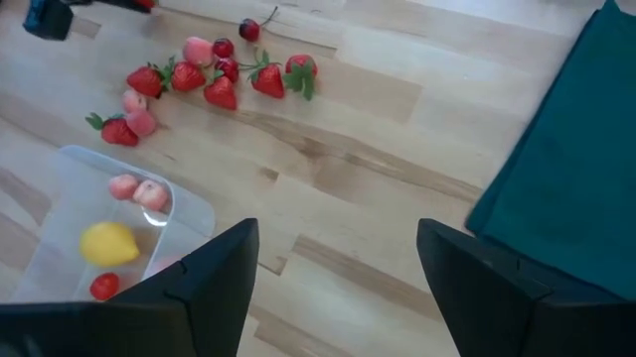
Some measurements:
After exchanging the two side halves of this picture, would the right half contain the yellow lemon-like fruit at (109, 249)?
yes
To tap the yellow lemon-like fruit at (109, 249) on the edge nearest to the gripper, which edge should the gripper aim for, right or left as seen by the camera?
right
